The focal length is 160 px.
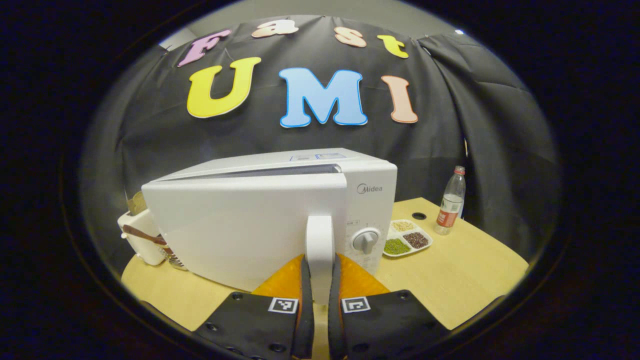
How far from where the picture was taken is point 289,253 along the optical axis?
159 mm

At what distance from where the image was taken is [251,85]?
0.49 m

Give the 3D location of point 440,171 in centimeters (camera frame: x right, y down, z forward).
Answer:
(66.4, -7.5, 69.6)

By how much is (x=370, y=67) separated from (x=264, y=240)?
0.89 meters

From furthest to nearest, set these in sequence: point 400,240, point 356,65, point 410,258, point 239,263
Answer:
1. point 356,65
2. point 400,240
3. point 410,258
4. point 239,263

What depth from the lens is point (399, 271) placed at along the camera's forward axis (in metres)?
0.29

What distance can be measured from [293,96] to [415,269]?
2.483 feet

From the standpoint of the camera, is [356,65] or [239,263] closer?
[239,263]

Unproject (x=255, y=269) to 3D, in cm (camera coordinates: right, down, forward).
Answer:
(-8.7, 13.1, 17.2)

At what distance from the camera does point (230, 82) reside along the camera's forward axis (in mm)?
467

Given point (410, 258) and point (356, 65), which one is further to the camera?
point (356, 65)

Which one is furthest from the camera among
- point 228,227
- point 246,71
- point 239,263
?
point 246,71

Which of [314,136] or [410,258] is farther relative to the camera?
[314,136]

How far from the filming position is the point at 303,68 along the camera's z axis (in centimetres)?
51.4

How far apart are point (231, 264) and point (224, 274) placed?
0.05 metres

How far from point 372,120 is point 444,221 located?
0.53 meters

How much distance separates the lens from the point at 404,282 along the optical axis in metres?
0.25

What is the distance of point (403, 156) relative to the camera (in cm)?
65.6

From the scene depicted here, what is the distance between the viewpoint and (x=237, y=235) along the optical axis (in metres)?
0.15

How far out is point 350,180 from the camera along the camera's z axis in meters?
0.19

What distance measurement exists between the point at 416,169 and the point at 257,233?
29.94 inches

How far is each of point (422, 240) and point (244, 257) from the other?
45.4 cm

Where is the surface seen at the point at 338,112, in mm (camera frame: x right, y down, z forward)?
(74, -324, 581)
